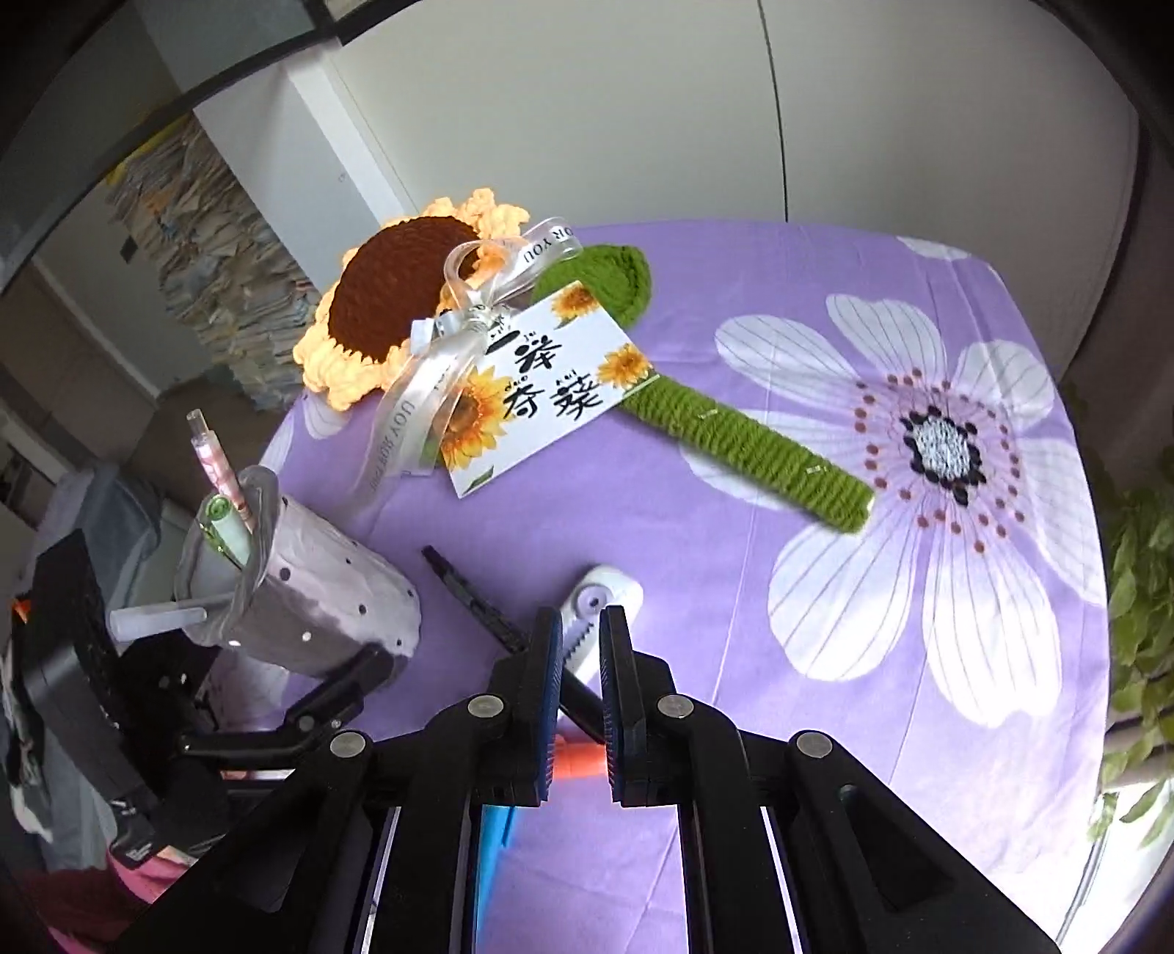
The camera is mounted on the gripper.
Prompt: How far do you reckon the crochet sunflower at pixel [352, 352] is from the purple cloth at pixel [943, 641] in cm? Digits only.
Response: 37.4

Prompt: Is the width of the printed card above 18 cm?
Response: No

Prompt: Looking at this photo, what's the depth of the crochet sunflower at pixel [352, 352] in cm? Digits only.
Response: 27.5

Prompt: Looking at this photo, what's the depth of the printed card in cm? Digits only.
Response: 21.7

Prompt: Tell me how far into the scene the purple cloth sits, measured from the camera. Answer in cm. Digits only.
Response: 13.2

